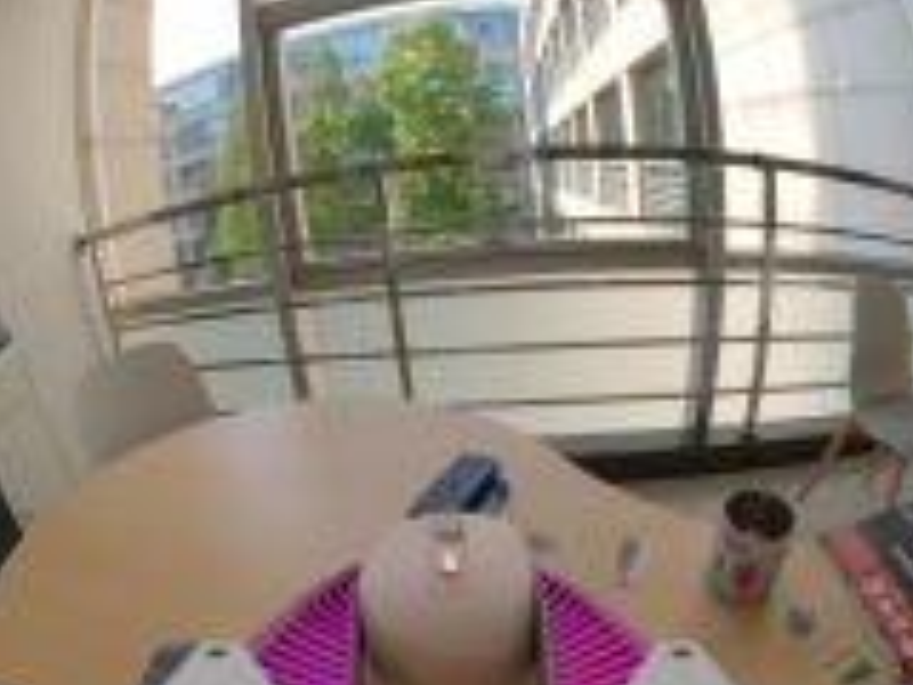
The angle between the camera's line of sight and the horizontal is 20 degrees.
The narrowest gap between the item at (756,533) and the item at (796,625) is 0.019 m.
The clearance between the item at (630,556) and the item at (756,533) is 0.063 m.
